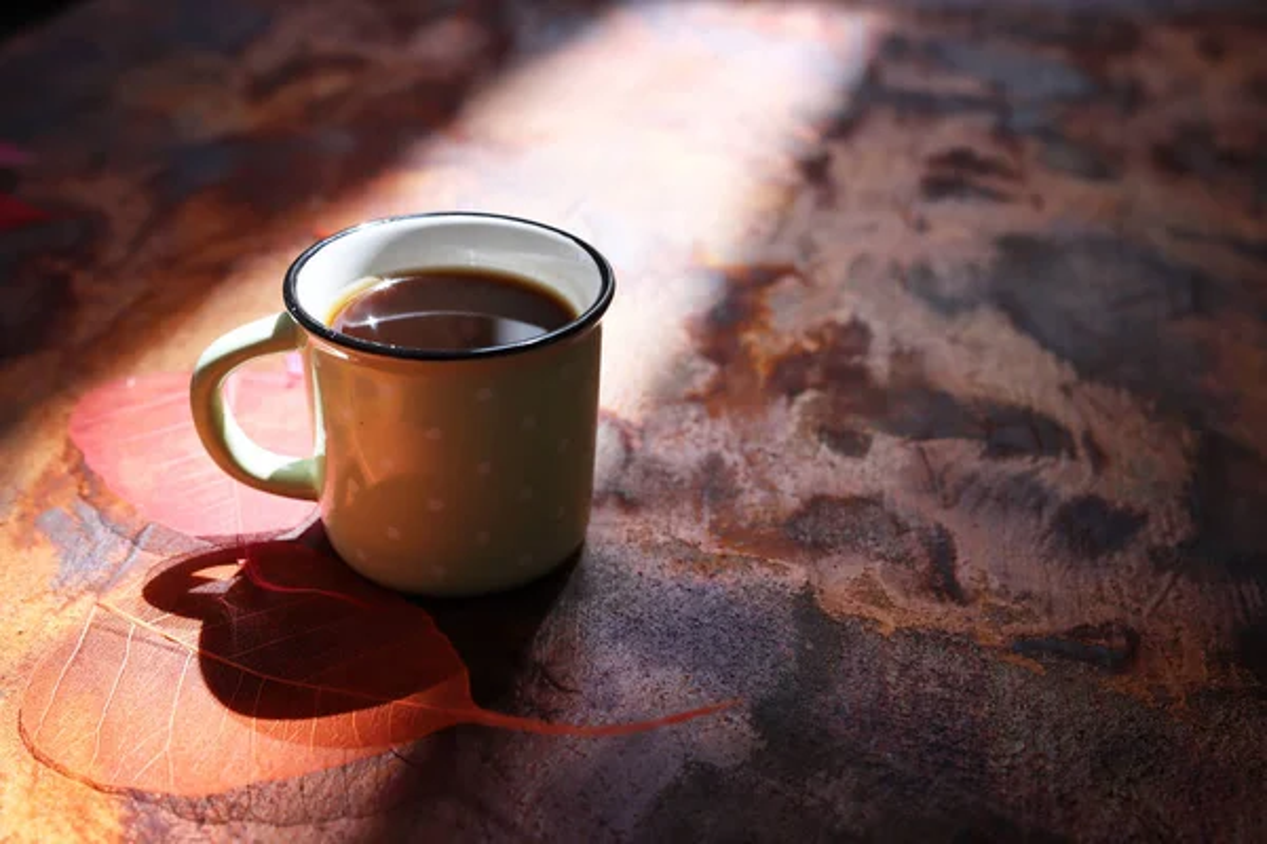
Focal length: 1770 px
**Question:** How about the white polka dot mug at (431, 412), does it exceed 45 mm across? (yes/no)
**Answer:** Yes.

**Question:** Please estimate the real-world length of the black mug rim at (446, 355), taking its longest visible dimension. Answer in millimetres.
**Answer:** About 84 mm.

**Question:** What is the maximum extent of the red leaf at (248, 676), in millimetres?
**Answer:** About 174 mm.

